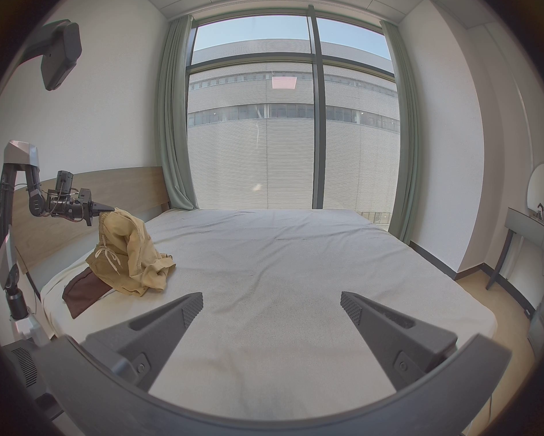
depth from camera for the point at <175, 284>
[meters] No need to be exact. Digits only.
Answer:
0.45
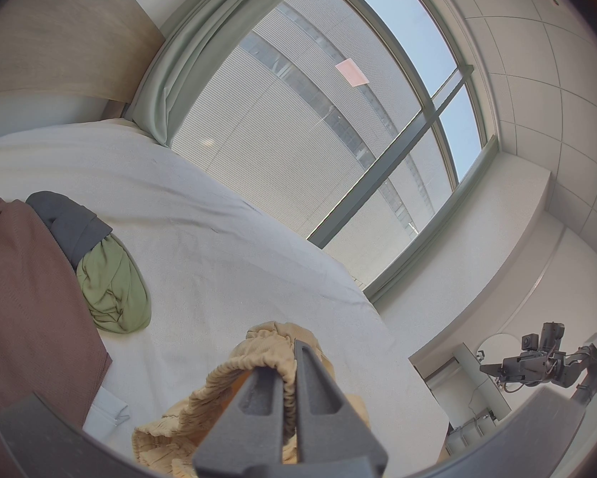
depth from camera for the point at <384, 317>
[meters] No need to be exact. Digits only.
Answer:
1.87
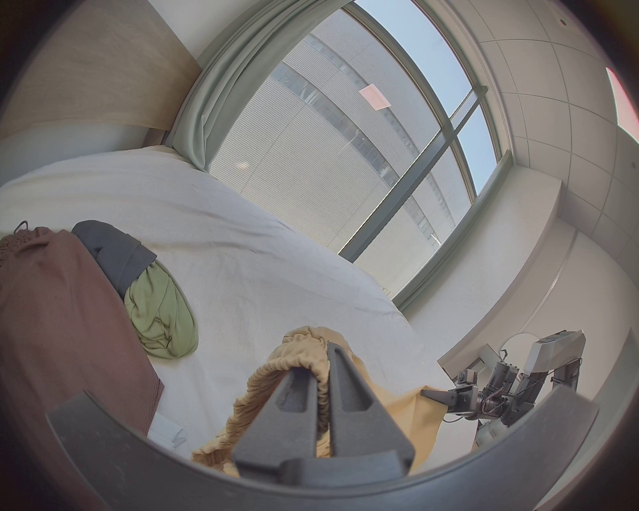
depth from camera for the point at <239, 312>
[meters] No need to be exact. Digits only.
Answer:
0.31
